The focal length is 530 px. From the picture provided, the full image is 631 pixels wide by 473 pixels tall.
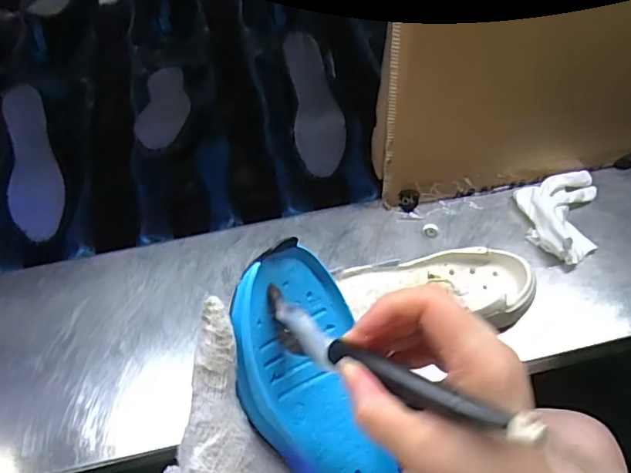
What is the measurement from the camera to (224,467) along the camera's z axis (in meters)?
0.288

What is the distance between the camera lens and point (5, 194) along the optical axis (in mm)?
708

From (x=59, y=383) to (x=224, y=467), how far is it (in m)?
0.330

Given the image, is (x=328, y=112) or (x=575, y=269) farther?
(x=328, y=112)

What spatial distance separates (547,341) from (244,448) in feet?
1.255

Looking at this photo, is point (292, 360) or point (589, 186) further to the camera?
point (589, 186)

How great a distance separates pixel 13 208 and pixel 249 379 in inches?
21.89

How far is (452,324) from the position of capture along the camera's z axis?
24.5cm

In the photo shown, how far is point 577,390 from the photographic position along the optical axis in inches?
45.49

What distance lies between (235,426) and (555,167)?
53.9cm

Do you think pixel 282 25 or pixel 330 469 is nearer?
pixel 330 469

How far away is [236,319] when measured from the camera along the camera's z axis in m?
0.303

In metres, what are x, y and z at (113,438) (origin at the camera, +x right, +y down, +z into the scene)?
(-0.196, 0.196, 0.516)

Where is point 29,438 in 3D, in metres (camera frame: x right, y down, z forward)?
(-0.276, 0.195, 0.514)

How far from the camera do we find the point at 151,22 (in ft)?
3.032

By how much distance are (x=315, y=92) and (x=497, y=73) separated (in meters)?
0.299

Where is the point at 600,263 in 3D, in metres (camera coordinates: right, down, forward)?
(0.322, 0.031, 0.603)

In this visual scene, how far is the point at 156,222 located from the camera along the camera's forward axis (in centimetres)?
70.6

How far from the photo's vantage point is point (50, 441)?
0.511m

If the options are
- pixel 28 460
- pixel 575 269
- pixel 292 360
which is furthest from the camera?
pixel 575 269

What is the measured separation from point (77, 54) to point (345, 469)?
0.899m

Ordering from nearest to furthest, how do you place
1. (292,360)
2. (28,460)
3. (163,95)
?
(292,360) → (28,460) → (163,95)

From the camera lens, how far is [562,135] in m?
0.626
